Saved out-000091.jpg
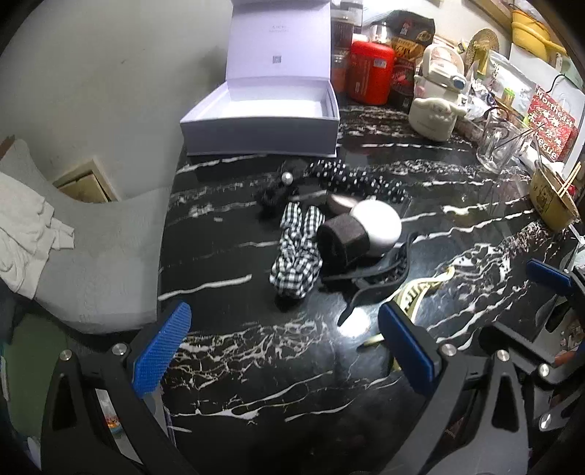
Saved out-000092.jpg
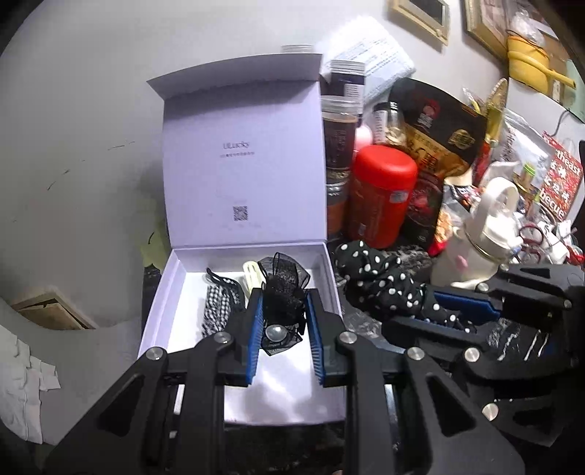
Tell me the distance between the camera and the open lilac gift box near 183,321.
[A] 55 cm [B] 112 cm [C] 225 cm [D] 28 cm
[D] 28 cm
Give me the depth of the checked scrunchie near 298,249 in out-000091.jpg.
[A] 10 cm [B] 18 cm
[B] 18 cm
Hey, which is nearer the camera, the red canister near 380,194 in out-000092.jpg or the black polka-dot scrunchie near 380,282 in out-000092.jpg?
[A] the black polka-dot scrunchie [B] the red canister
[A] the black polka-dot scrunchie
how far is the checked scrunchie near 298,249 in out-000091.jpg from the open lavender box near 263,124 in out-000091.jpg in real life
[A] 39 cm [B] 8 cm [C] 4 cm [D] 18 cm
[D] 18 cm
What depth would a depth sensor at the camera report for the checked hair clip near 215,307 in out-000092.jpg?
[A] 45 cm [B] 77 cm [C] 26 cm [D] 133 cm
[C] 26 cm
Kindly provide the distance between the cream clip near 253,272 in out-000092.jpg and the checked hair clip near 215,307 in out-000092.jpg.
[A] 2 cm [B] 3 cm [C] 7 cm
[C] 7 cm
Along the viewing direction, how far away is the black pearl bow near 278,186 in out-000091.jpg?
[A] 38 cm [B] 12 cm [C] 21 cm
[C] 21 cm
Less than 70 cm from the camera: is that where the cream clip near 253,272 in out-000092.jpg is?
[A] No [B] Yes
[B] Yes
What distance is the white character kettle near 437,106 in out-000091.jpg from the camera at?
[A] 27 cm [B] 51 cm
[A] 27 cm
